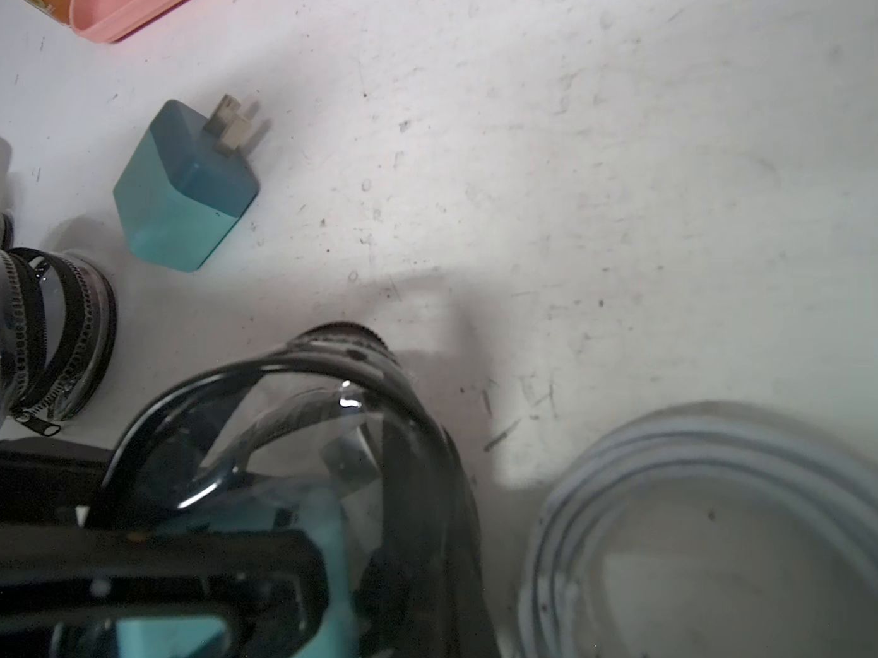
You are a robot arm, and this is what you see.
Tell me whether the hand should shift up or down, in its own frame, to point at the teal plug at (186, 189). up
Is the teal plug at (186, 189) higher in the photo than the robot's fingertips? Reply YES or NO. YES
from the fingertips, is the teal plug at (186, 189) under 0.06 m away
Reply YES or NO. NO
